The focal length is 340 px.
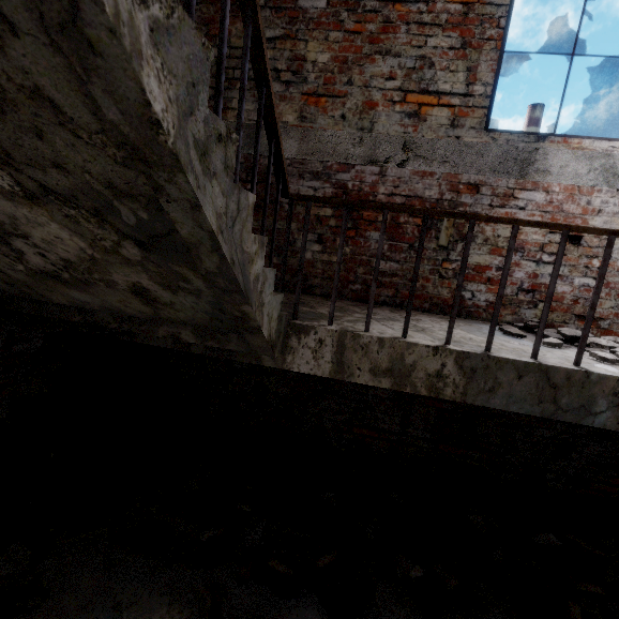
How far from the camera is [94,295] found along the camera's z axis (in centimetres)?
199

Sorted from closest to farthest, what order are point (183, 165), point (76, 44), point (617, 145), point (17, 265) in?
point (76, 44), point (183, 165), point (17, 265), point (617, 145)

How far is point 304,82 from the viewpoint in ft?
11.5

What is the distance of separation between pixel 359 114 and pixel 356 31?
0.74 meters

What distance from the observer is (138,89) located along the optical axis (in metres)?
0.69

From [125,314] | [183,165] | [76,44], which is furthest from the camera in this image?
[125,314]

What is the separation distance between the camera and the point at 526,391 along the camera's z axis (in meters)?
1.98

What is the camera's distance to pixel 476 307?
3.47 meters

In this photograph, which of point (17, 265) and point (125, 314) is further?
point (125, 314)

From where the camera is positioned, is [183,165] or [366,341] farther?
[366,341]

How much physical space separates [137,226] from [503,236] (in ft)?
10.8

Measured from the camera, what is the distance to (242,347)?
2.07 meters

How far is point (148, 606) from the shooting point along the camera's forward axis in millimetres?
2091

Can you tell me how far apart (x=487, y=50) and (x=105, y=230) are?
12.1 ft

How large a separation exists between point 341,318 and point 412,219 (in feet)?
5.16

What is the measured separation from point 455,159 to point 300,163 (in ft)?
5.07

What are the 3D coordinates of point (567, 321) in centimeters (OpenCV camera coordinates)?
(256, 12, 333)

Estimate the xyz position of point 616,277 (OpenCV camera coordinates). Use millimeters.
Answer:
(2931, -300, 3201)

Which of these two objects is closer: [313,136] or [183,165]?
[183,165]

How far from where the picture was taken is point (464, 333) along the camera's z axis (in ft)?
8.57

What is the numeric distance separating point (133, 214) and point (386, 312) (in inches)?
96.4

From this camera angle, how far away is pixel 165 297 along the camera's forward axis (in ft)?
5.89

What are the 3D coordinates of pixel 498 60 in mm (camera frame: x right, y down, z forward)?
(1797, -2359, 3258)
